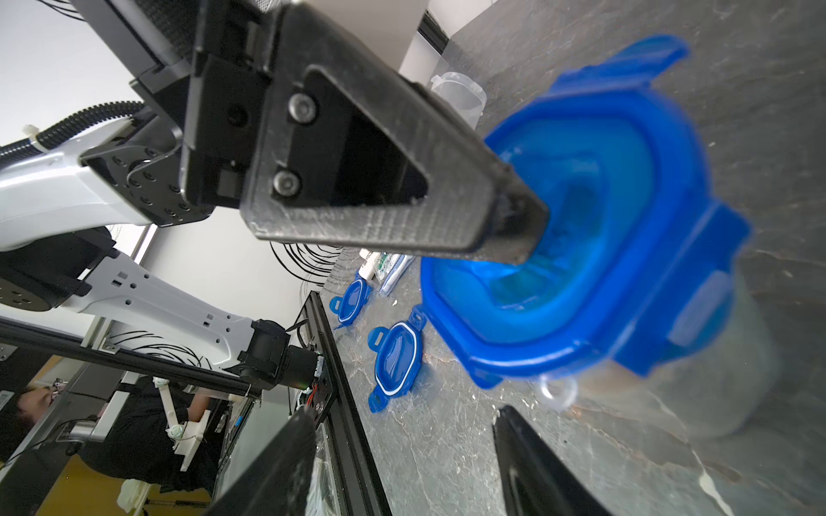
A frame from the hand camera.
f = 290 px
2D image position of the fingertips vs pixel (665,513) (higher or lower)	higher
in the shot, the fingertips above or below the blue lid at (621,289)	below
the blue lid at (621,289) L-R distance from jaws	47 mm right
